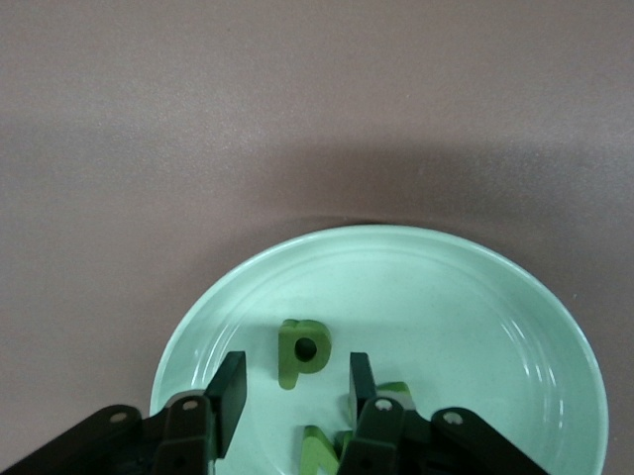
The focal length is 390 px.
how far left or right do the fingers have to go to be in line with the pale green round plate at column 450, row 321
right by 2.8 in
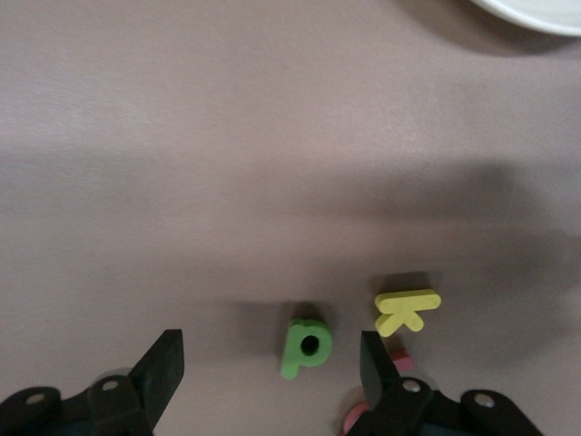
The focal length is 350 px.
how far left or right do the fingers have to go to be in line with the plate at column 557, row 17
right by 4.8 in
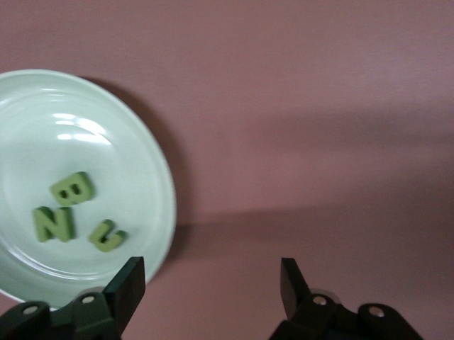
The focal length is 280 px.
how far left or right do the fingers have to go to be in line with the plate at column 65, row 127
left by 4.9 in
